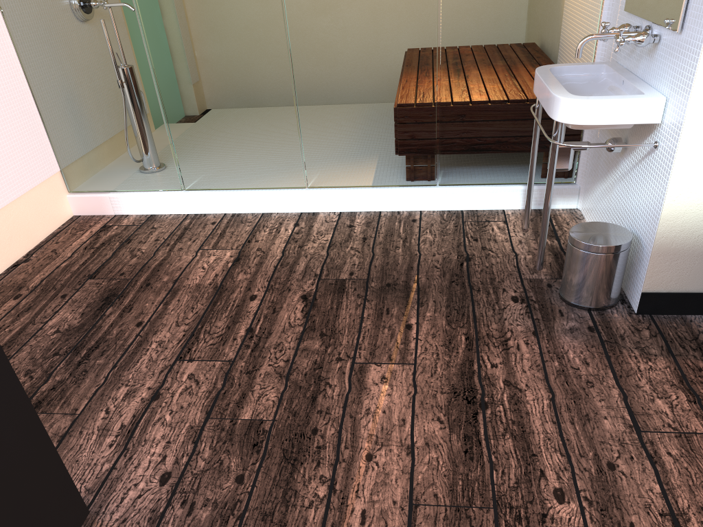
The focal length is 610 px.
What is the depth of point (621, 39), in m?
2.068
